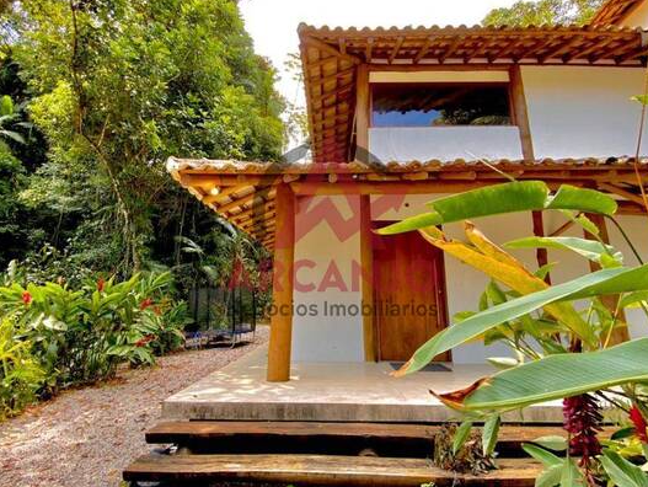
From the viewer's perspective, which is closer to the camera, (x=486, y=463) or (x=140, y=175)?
(x=486, y=463)

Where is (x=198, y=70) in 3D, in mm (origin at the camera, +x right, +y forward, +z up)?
(-3546, 10382, 4901)

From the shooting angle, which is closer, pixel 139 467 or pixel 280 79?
pixel 139 467

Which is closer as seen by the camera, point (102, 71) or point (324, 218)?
point (324, 218)

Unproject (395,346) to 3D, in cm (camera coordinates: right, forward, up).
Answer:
(109, 569, -155)

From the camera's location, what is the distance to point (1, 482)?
3.34 m

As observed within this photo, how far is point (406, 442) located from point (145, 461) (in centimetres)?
202

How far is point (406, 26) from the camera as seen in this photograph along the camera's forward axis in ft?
17.0

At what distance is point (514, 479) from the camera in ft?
8.49

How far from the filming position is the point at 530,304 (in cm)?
58

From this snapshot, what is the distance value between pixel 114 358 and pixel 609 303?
707 cm

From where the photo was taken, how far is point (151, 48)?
8.71 meters

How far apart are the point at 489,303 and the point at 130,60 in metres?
9.96

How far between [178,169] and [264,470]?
297 cm

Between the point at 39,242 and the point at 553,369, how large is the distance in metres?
16.3

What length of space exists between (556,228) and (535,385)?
660 centimetres

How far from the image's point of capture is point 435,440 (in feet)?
9.39

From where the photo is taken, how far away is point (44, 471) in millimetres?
3509

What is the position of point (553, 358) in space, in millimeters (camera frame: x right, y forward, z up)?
(324, 526, -161)

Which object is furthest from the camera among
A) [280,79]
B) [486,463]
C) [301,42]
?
[280,79]

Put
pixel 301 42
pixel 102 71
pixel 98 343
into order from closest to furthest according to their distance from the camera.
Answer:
1. pixel 301 42
2. pixel 98 343
3. pixel 102 71

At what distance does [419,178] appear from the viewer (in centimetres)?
441

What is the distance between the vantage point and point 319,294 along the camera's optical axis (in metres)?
5.72
